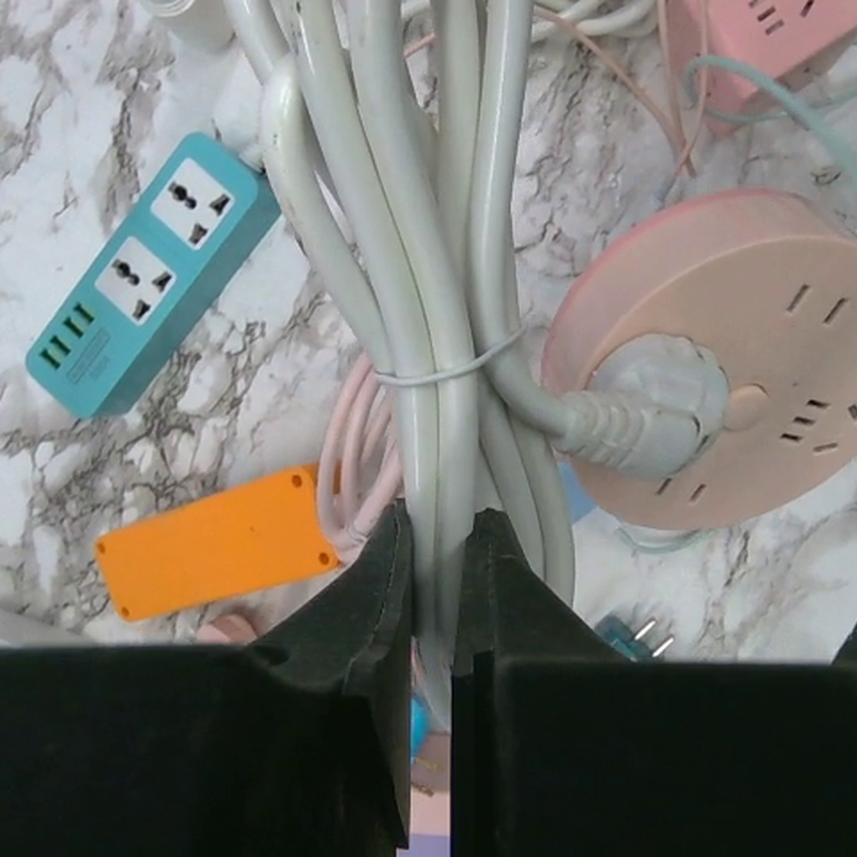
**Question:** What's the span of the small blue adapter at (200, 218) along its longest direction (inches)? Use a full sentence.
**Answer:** Measured along its longest side, the small blue adapter at (200, 218) is about 6.2 in.

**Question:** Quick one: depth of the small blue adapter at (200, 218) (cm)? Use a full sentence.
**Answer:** The small blue adapter at (200, 218) sits 34.8 cm from the camera.

